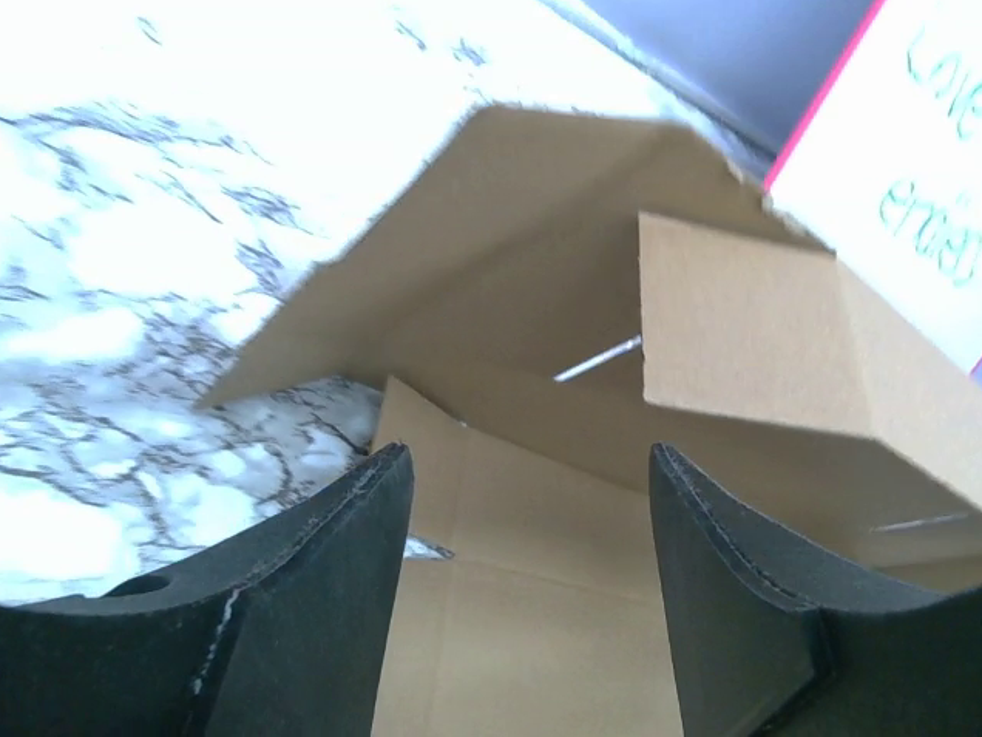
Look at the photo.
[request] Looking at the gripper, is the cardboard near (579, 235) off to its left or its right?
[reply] Right.
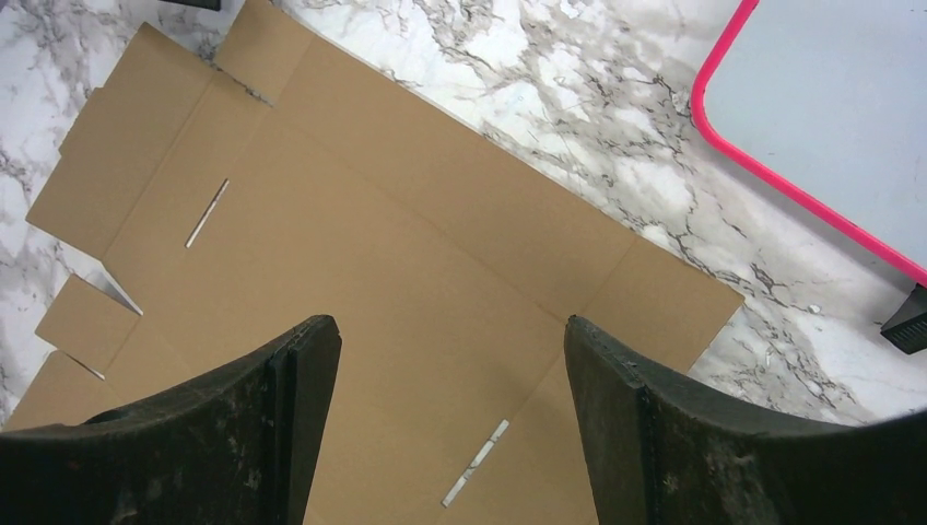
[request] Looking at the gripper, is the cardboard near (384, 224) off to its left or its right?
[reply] Left.
